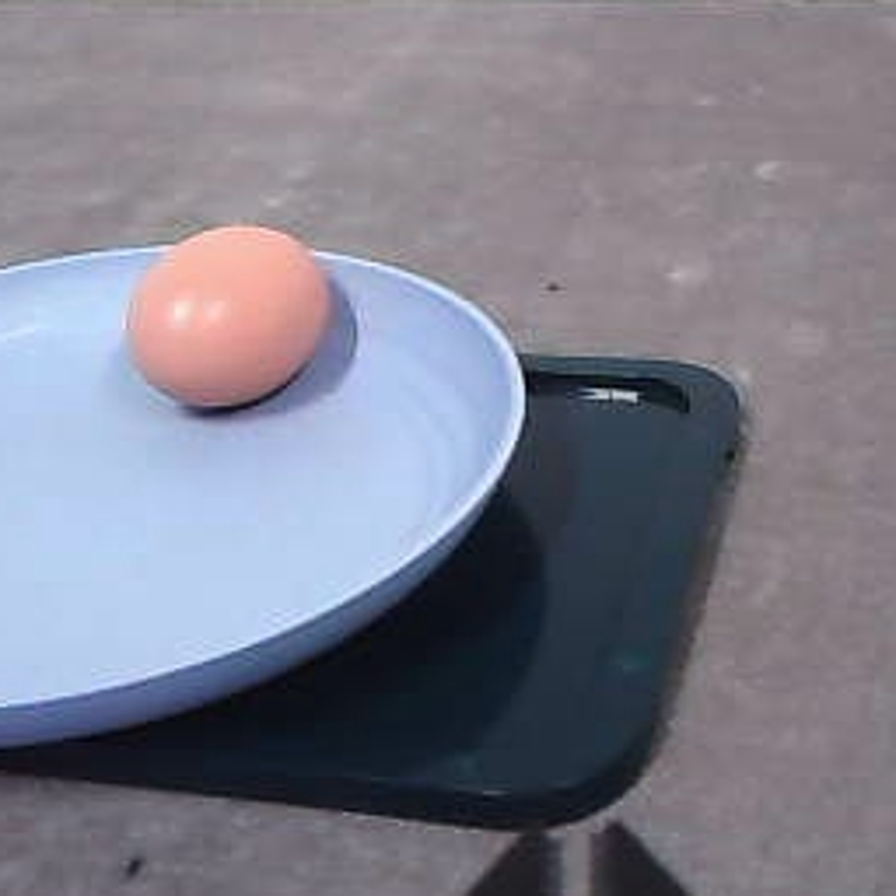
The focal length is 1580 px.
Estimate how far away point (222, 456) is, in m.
0.390
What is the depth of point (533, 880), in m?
0.111
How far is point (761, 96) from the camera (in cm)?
60.3
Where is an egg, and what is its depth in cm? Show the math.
Position in the image: (232, 313)
Edge pixels: (156, 387), (300, 244)
Apparent size = √((300 − 156)² + (387 − 244)²) = 203 px
Real size ≈ 5.2 cm
Depth = focal length × real size ÷ apparent size = 1580 × 5.2 ÷ 203 = 40.5 cm
